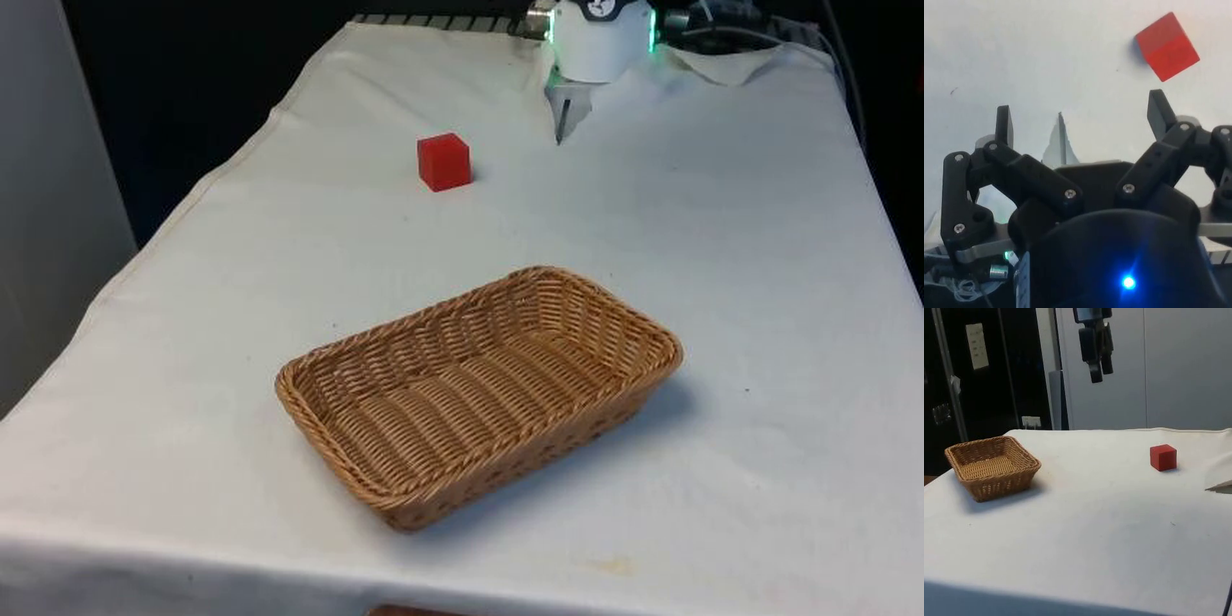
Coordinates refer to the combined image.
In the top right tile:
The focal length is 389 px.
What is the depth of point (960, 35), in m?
0.483
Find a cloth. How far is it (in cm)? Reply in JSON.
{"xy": [954, 64], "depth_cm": 51.2}
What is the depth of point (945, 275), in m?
0.916
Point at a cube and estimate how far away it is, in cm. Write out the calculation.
Location: (1167, 47)
Endpoints: (1150, 24), (1180, 71)
Apparent size = sqrt((1180 - 1150)^2 + (71 - 24)^2) = 56 px
True size: about 6.8 cm
Distance = focal length * true size / apparent size = 389 * 6.8 / 56 = 47.2 cm
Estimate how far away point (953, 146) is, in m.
0.619
